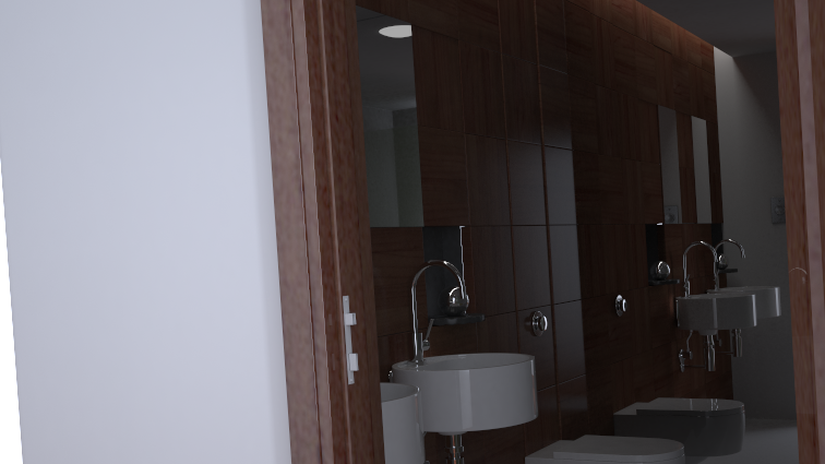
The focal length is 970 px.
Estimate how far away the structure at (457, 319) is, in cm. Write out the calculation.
Edges: (429, 322), (484, 318)
True size ~ 18.1 cm
Size in pixels = sqrt((484 - 429)**2 + (322 - 318)**2) = 55 px
Depth = focal length * true size / size in pixels = 970 * 18.1 / 55 = 319.2 cm
